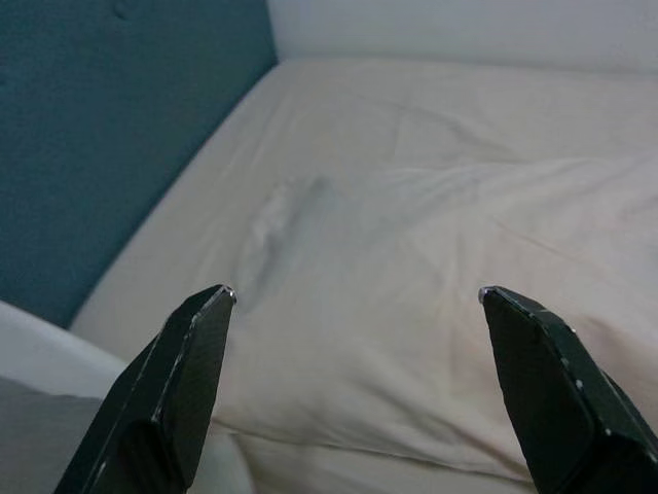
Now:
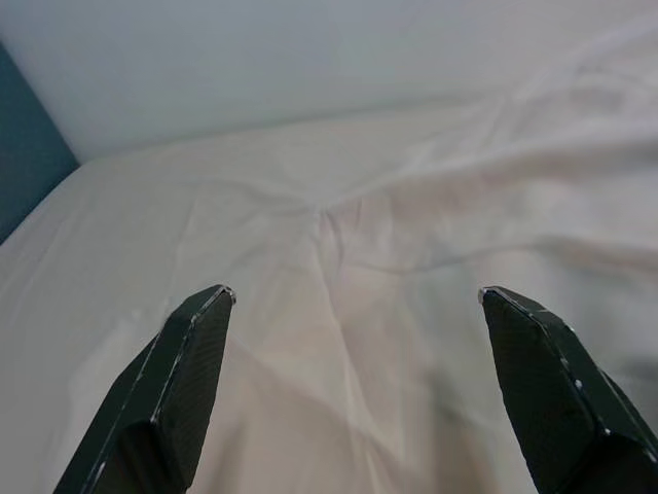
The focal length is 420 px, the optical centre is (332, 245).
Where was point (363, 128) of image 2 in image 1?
[561, 87]
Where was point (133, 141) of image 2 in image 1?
[332, 49]
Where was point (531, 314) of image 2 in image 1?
on the gripper
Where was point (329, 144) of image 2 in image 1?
[526, 97]
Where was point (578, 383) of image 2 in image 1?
on the gripper
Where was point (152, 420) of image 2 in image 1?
on the gripper
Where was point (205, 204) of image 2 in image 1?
[408, 128]
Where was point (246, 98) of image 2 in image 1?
[452, 31]
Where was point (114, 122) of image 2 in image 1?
[322, 28]
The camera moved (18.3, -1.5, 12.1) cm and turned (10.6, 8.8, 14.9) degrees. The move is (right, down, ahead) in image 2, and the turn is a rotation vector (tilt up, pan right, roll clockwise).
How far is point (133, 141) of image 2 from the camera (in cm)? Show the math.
In image 1: (332, 49)
Lens distortion: small
With the camera's turn undone = (332, 49) rotated by (-10.6, -8.8, -14.9) degrees = (231, 148)
Shift in x = 231 - 133 = 98 px
Pixels from centre = 231 - 332 = -101 px
Depth = (focal length × move right - pixels from centre × move ahead) / shift = (420 × 18.3 - (-101) × 12.1) / 98 = (7686 - (-1222.1)) / 98 = 8908.1 / 98 = 90.9 cm
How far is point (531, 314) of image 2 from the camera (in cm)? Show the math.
In image 1: it moves with the camera, so can't triangulate
Estimated depth ≈ 8.8 cm
